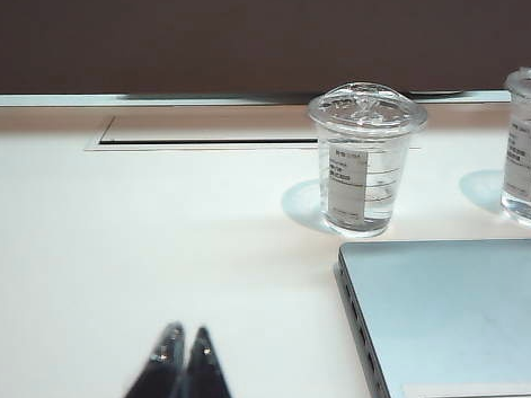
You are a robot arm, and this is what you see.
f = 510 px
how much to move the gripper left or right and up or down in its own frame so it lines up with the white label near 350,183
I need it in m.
Right by 0.096 m, then down by 0.150 m
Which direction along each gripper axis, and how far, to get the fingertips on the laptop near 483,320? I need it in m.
Right by 0.162 m, then down by 0.177 m, then forward by 0.165 m
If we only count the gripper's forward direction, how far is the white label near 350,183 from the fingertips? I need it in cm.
27.9 cm
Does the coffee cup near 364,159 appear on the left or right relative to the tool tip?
Right
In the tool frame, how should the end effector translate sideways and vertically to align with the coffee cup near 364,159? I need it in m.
Right by 0.105 m, then down by 0.127 m
